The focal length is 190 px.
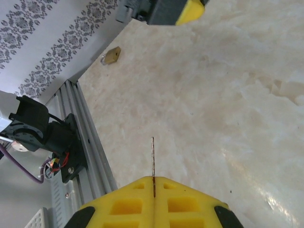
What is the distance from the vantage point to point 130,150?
0.337m

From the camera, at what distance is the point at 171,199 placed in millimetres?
70

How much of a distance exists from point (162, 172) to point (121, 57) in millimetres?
358

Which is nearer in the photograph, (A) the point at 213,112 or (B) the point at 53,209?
(A) the point at 213,112

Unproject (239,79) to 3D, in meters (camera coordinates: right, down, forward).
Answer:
(0.129, -0.053, 0.272)

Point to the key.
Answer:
(152,157)

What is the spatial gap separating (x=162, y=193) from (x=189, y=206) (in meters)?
0.012

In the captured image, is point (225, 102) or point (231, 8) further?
point (231, 8)

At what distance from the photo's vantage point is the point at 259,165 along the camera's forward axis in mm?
209

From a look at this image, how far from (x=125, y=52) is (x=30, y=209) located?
0.459 metres

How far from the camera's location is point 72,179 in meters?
0.395

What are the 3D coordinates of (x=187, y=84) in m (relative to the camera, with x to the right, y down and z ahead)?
(0.062, -0.056, 0.328)

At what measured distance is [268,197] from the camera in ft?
0.629

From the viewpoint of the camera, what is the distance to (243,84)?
0.874ft

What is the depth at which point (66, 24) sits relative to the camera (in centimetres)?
59.2

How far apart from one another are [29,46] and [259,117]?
0.664 meters

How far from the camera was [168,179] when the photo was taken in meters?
0.085

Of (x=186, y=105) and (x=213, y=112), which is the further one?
(x=186, y=105)
